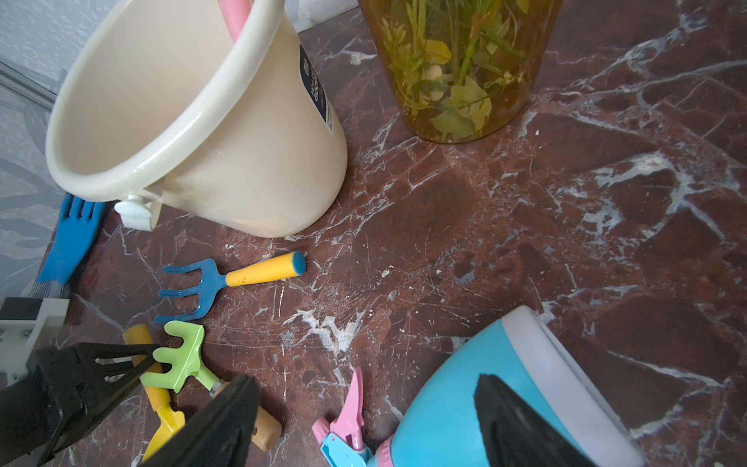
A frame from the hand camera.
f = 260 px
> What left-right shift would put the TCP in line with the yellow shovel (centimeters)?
Maybe 30 cm to the left.
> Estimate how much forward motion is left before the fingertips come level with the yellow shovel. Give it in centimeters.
The yellow shovel: 19 cm.
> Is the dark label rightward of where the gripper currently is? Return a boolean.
False
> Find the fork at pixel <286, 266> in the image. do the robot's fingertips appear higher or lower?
The robot's fingertips are lower in the image.
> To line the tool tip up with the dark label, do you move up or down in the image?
Needs to go up.
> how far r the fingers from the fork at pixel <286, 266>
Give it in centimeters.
About 21 cm from the fork at pixel <286, 266>.
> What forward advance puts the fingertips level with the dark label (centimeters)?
Approx. 18 cm.
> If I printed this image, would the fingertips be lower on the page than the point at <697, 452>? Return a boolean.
False.
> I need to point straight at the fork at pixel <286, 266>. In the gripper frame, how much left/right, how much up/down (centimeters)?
Move the gripper 9 cm to the left and 7 cm down.
